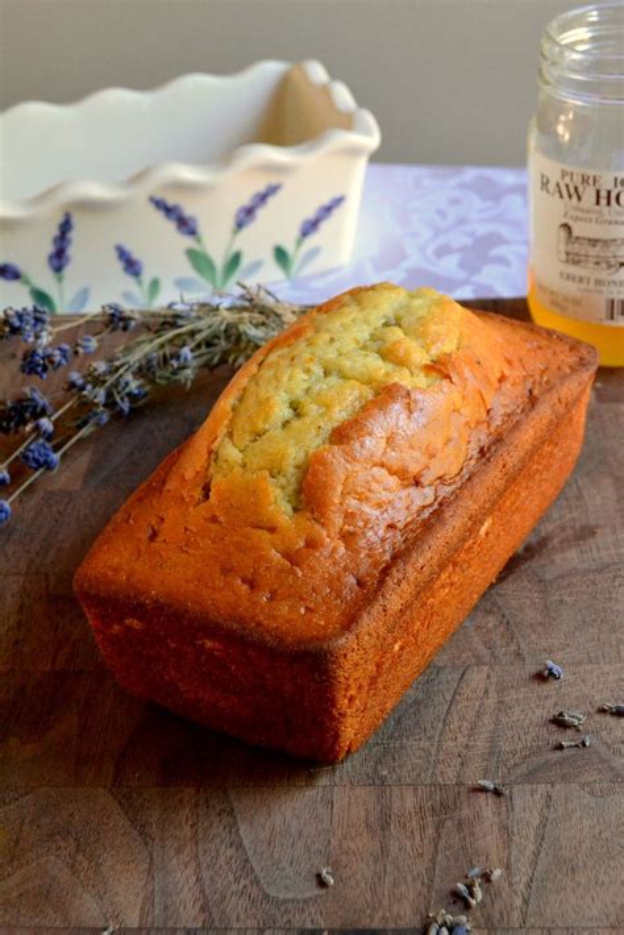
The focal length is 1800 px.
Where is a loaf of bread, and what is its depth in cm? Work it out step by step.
Location: (336, 516)
Edges: (138, 694), (545, 331)
Size in pixels = sqrt((545 - 138)^2 + (694 - 331)^2) = 545 px
Physical size: about 18.0 cm
Depth = focal length * physical size / size in pixels = 1800 * 18.0 / 545 = 59.4 cm
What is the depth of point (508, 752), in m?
0.59
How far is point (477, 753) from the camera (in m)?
0.59
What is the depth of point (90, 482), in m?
0.70
